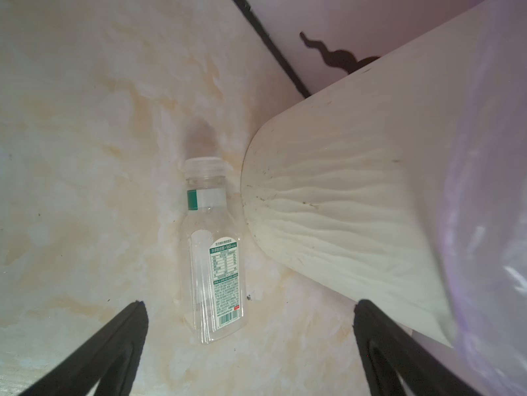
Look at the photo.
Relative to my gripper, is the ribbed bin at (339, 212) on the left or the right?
The lateral correction needed for the ribbed bin at (339, 212) is to the right.

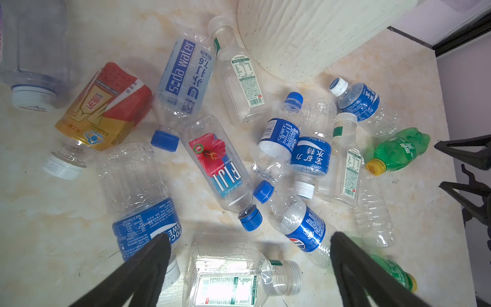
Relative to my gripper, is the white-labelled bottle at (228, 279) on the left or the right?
The lateral correction needed for the white-labelled bottle at (228, 279) is to the left.

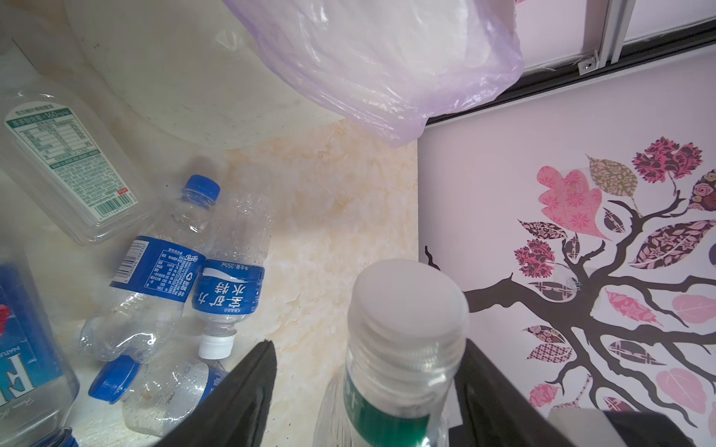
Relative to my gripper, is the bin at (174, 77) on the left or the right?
The lateral correction needed for the bin at (174, 77) is to the left.

